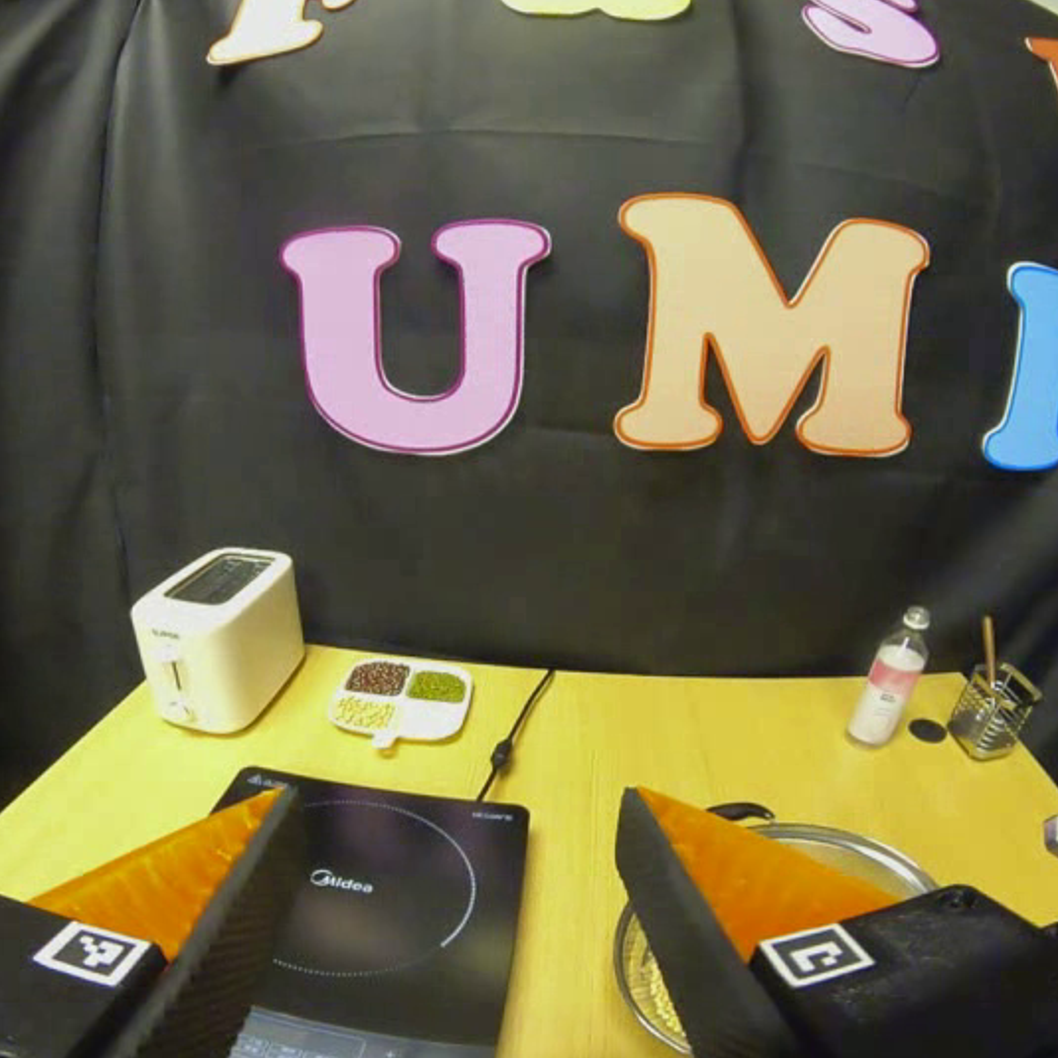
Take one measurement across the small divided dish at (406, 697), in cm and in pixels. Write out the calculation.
True size ≈ 15.0 cm
Opposite edges: (332, 697), (466, 714)
Size in the image = √((466 − 332)² + (714 − 697)²) = 135 px
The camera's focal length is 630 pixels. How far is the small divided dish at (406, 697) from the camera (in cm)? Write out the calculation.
Depth = focal length × true size ÷ size in the image = 630 × 15.0 ÷ 135 = 70.0 cm
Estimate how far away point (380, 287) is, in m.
0.640
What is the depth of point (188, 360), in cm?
72.0
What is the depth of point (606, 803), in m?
0.523
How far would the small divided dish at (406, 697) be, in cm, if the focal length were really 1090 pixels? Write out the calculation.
Depth = focal length × true size ÷ size in the image = 1090 × 15.0 ÷ 135 = 121.1 cm
